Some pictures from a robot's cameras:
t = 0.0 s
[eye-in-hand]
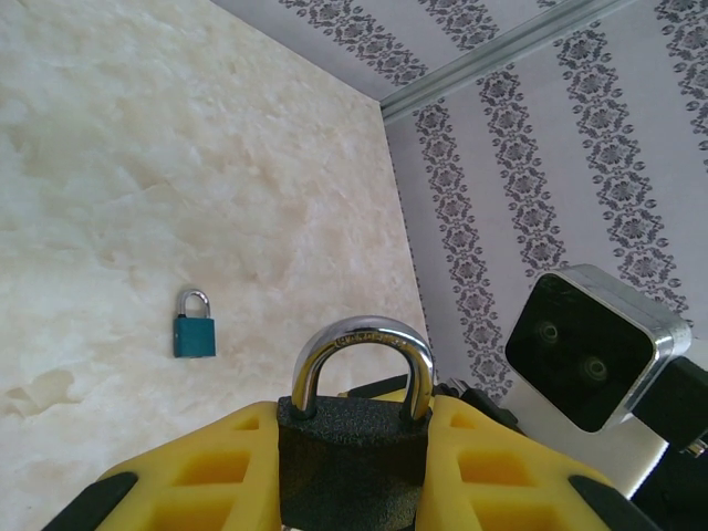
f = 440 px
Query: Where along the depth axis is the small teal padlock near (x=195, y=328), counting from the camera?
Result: about 384 mm
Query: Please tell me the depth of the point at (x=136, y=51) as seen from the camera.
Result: about 419 mm
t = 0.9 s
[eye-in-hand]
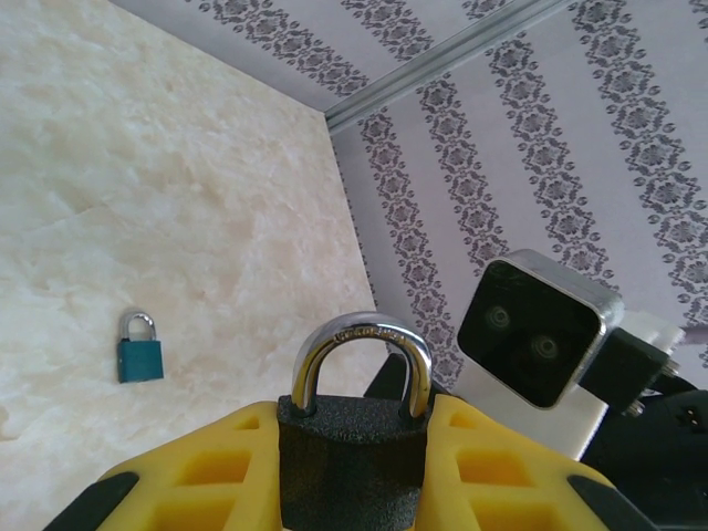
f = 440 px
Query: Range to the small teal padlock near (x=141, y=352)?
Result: about 377 mm
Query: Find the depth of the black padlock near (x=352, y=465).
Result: about 78 mm
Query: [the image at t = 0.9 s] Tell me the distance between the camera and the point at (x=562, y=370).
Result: about 142 mm
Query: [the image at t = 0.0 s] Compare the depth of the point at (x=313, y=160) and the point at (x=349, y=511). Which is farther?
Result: the point at (x=313, y=160)
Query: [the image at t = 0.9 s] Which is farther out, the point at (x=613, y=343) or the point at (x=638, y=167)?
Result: the point at (x=638, y=167)
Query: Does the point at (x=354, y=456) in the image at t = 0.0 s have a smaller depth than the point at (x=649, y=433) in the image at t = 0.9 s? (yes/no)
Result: yes
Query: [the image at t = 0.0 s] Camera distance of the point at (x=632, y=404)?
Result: about 134 mm
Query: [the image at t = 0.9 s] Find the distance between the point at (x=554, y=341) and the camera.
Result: about 142 mm
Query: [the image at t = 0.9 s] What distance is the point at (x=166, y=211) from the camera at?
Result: about 462 mm
